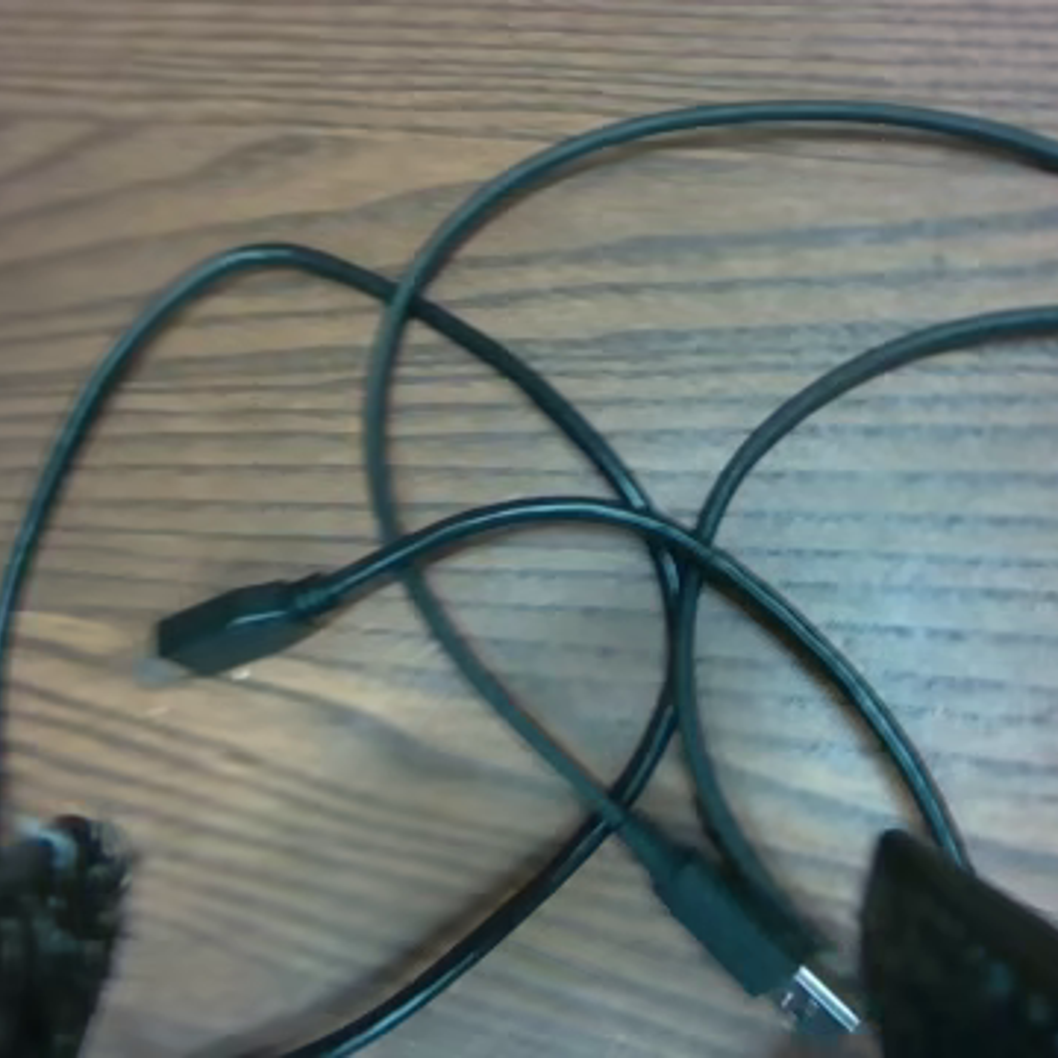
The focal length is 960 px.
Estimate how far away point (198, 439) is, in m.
0.211
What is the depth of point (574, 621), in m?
0.188
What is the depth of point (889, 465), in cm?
18.3
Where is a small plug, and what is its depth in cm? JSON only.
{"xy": [251, 621], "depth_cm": 18.8}
